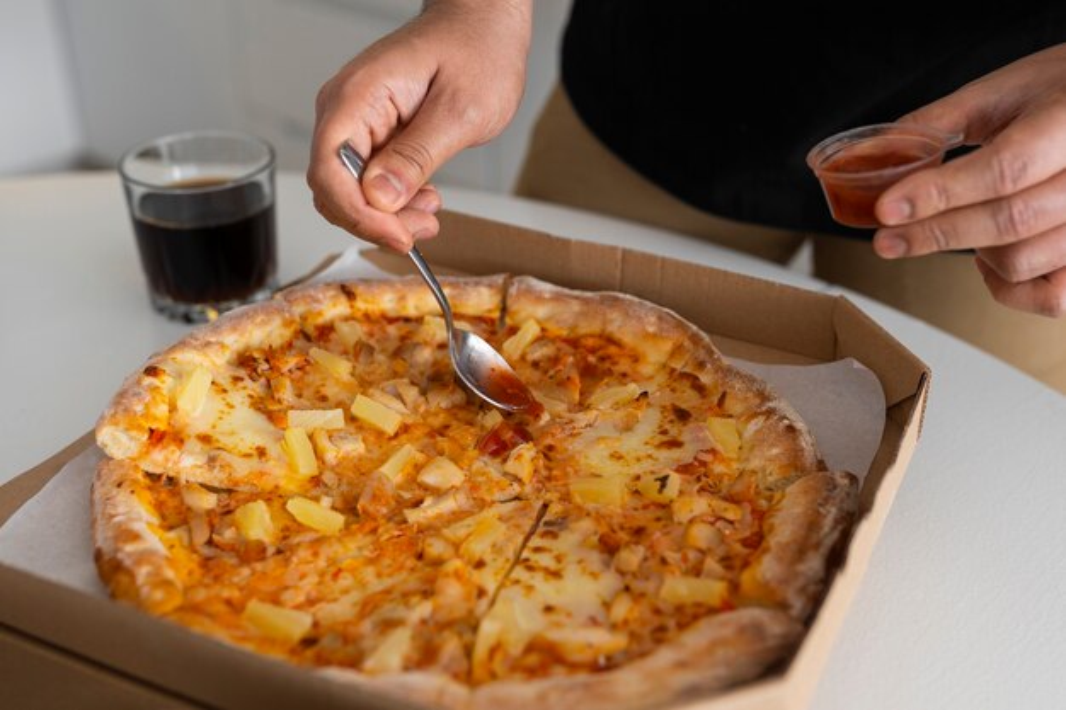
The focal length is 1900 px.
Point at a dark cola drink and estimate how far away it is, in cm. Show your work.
Position in the image: (203, 220)
Endpoints: (193, 131), (215, 317)
Size in the image = √((215 − 193)² + (317 − 131)²) = 187 px
Actual size ≈ 8.9 cm
Distance = focal length × actual size ÷ size in the image = 1900 × 8.9 ÷ 187 = 90.4 cm
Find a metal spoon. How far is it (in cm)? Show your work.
Position in the image: (458, 339)
Endpoints: (343, 145), (513, 411)
Size in the image = √((513 − 343)² + (411 − 145)²) = 316 px
Actual size ≈ 13.6 cm
Distance = focal length × actual size ÷ size in the image = 1900 × 13.6 ÷ 316 = 81.8 cm
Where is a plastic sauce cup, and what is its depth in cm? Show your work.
Position in the image: (874, 164)
Endpoints: (823, 189), (959, 135)
Size in the image = √((959 − 823)² + (189 − 135)²) = 146 px
Actual size ≈ 5.9 cm
Distance = focal length × actual size ÷ size in the image = 1900 × 5.9 ÷ 146 = 76.8 cm
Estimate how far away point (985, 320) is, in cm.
98.4
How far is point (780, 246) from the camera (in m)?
1.038
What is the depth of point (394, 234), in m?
0.794
